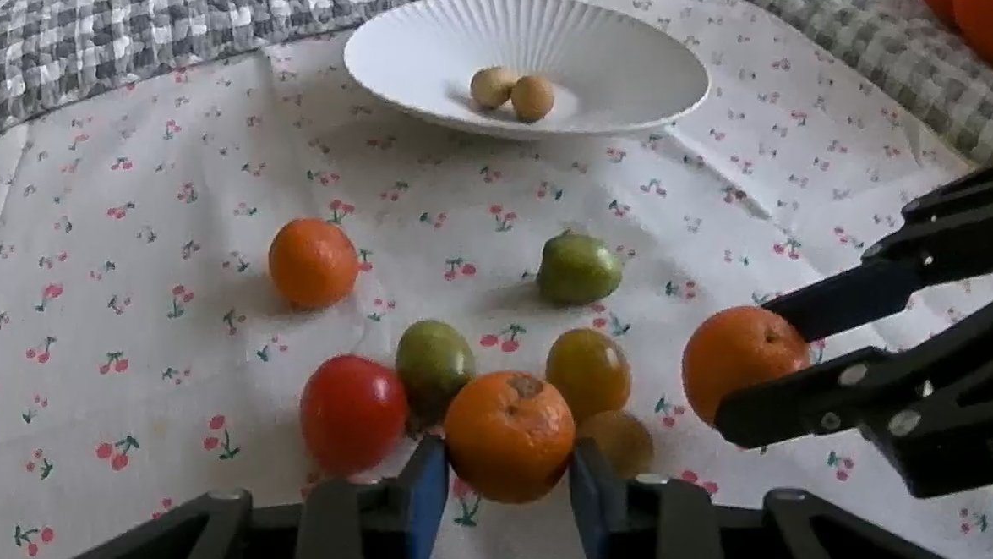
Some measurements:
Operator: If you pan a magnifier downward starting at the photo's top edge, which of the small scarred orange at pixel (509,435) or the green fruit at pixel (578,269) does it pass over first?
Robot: the green fruit
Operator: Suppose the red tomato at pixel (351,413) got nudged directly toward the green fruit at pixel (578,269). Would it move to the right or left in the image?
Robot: right
